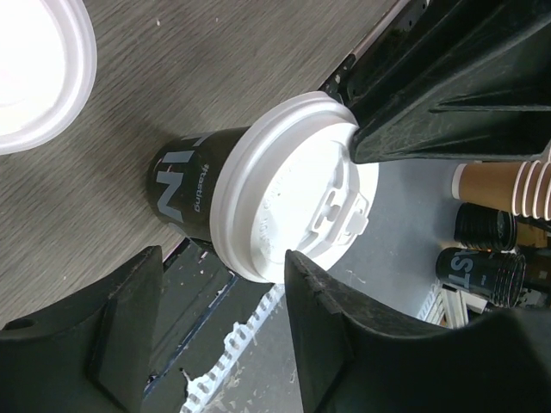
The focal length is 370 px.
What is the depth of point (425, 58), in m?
0.16
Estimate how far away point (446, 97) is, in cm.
14.6
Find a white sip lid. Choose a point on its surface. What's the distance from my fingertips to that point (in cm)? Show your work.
Where the fingertips would meet: at (221, 253), depth ~ 14.9 cm
White sip lid: at (295, 193), depth ~ 15.3 cm
Ahead = object depth - fingertip depth = 15.3 - 14.9 = 0.4 cm
Right of the fingertips ~ 3.0 cm
Down from the fingertips ~ -2.4 cm
Distance = sqrt(ahead**2 + right**2 + down**2) = sqrt(0.4**2 + 3.0**2 + (-2.4)**2) = 3.9 cm
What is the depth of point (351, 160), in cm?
16.1
